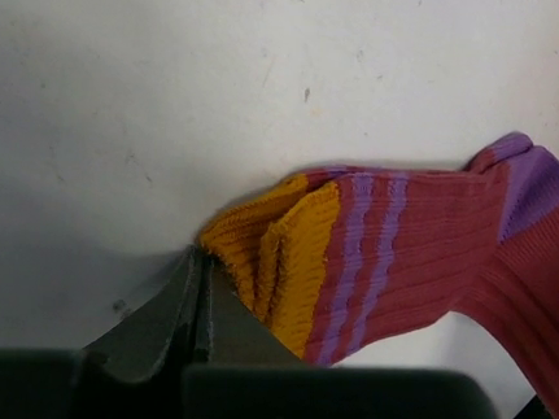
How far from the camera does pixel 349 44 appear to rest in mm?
160

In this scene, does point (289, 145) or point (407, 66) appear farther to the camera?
point (407, 66)

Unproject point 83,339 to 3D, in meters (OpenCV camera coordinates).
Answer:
(-0.053, 0.035, 0.133)

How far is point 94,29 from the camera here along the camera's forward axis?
4.11 inches

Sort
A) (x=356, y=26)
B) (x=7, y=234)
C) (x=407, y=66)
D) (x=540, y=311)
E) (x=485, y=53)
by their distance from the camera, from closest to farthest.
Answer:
(x=7, y=234)
(x=356, y=26)
(x=407, y=66)
(x=485, y=53)
(x=540, y=311)

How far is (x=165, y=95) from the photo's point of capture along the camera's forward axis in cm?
12.2

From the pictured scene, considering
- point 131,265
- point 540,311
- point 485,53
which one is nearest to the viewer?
point 131,265

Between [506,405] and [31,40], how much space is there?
490 millimetres

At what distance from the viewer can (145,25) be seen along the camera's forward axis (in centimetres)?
11.2

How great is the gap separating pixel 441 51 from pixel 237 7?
97mm

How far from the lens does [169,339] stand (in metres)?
0.083

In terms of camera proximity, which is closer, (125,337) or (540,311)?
(125,337)

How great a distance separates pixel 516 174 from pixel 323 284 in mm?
133

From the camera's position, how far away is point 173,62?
0.120 meters

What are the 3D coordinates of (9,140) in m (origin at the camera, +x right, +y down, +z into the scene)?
(-0.057, -0.014, 0.101)

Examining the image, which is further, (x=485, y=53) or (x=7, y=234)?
(x=485, y=53)

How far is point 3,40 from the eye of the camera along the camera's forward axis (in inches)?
3.67

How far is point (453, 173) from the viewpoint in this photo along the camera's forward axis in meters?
0.215

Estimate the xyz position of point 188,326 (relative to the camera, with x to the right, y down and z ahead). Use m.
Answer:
(-0.017, 0.021, 0.091)

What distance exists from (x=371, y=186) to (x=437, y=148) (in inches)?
2.19

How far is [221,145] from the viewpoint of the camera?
0.140 metres

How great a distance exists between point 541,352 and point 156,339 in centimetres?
24.2

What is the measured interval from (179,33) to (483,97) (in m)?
0.155
